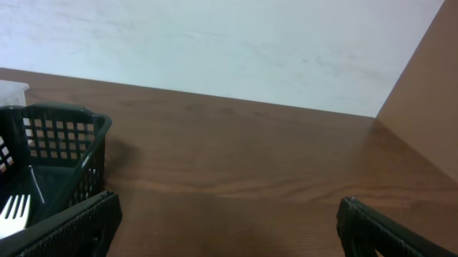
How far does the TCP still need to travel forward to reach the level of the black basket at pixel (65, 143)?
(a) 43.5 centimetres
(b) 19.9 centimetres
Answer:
b
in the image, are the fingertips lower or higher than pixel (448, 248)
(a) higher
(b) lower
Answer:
a
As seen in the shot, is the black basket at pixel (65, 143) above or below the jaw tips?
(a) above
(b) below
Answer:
a
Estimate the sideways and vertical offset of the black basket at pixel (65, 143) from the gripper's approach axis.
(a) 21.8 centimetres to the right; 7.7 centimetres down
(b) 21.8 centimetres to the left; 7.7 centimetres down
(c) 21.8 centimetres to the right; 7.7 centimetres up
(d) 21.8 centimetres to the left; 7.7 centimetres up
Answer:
b
